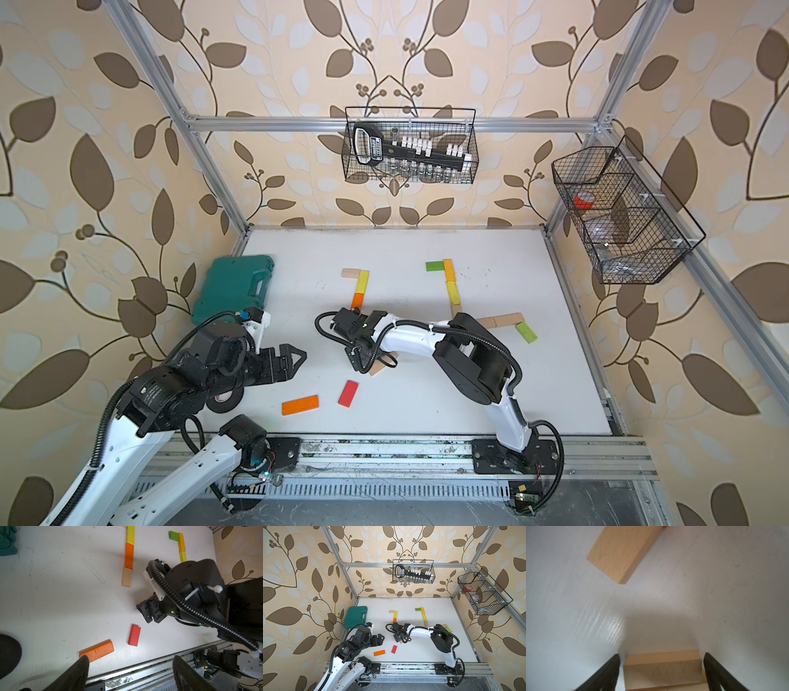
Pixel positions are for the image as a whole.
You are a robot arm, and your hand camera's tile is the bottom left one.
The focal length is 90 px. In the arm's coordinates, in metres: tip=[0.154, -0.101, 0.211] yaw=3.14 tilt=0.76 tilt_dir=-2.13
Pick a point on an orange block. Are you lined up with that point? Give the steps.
Orange block: pixel (96, 651)
Going straight down, the gripper lands at: (100, 636)
Gap right in the image ≈ -0.011 m
Gap up in the image ≈ -0.035 m
Image right, in the arm's axes = (cos(yaw), sin(yaw)) = (cos(3.14), sin(3.14)) = (-1.000, 0.002)
Image up, in the arm's axes = (-sin(yaw), cos(yaw)) = (-0.002, -1.000)
Move = gap right * image right + gap up * image up = -0.011 * (-1.000, 0.002) + (-0.035) * (-0.002, -1.000) = (0.011, 0.035) m
Target = tip + move = (0.154, -0.101) + (0.011, 0.035) = (0.165, -0.066) m
Length of the move = sqrt(0.011^2 + 0.035^2) = 0.037 m
Lined up (within 0.02 m)? 0.037 >= 0.02, so no
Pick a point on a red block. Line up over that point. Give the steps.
Red block: pixel (134, 635)
Going straight down, the gripper lands at: (100, 636)
Gap right in the image ≈ 0.104 m
Gap up in the image ≈ -0.002 m
Image right, in the arm's axes = (cos(yaw), sin(yaw)) = (cos(3.14), sin(3.14)) = (-1.000, 0.002)
Image up, in the arm's axes = (-sin(yaw), cos(yaw)) = (-0.002, -1.000)
Move = gap right * image right + gap up * image up = 0.104 * (-1.000, 0.002) + (-0.002) * (-0.002, -1.000) = (-0.104, 0.002) m
Target = tip + move = (0.154, -0.101) + (-0.104, 0.002) = (0.050, -0.099) m
Length of the move = sqrt((-0.104)^2 + 0.002^2) = 0.104 m
Lined up before the move (within 0.02 m)? 0.104 >= 0.02, so no
